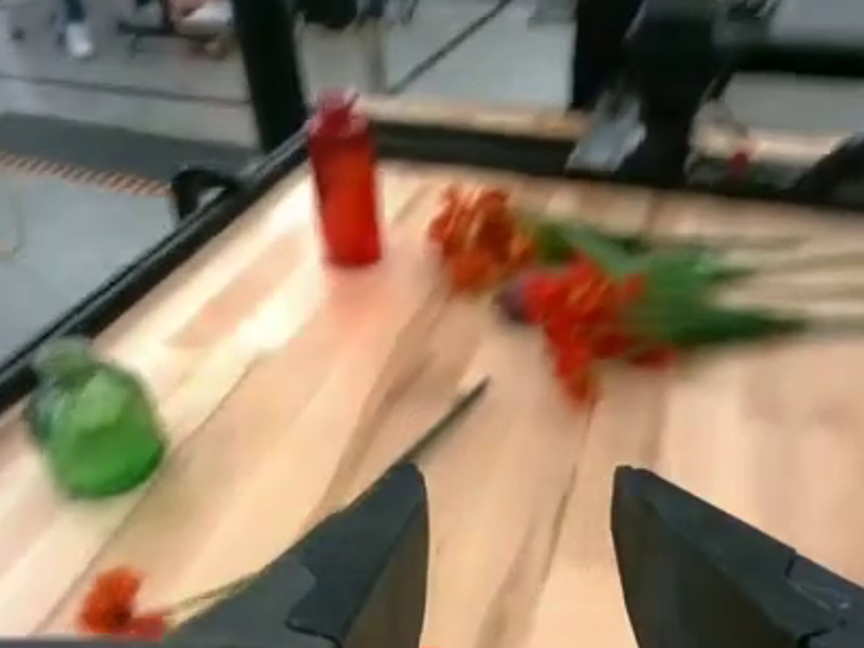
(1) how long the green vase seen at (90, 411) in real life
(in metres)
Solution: At its longest, the green vase seen at (90, 411) measures roughly 0.089 m.
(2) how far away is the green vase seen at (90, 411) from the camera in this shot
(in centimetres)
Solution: Looking through the camera, the green vase seen at (90, 411) is about 36.7 cm away.
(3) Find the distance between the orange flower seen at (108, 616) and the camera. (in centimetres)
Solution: The camera sees the orange flower seen at (108, 616) at a depth of 28.2 cm.
